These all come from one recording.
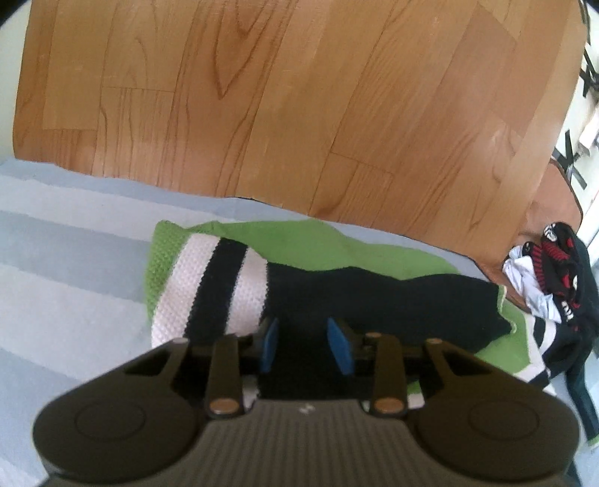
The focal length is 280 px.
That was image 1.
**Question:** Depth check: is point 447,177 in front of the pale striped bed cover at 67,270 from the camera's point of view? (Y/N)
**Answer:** N

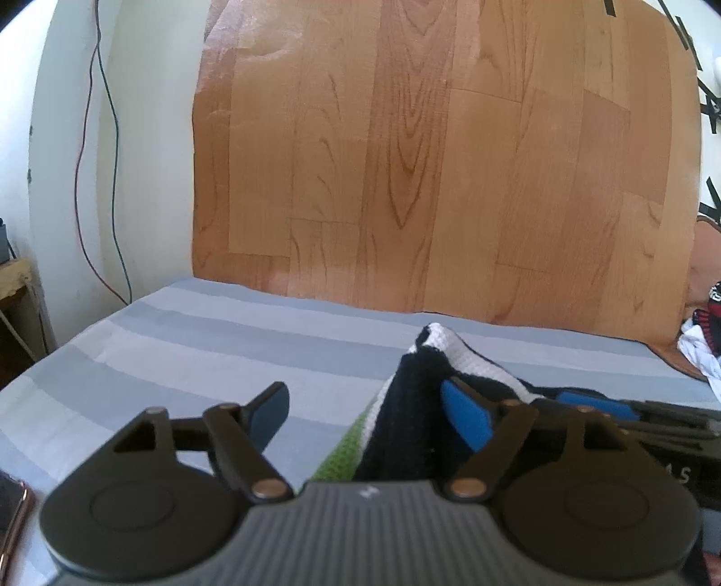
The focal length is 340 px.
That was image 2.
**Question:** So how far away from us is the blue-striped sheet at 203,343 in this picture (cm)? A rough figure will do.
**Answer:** 31 cm

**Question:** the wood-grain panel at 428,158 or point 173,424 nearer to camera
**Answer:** point 173,424

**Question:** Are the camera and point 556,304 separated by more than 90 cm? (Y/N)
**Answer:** N

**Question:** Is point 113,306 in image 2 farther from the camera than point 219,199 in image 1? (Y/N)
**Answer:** Y

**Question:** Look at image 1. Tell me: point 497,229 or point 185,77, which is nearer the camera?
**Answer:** point 185,77

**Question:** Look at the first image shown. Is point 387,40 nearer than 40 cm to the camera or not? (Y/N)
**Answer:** Y

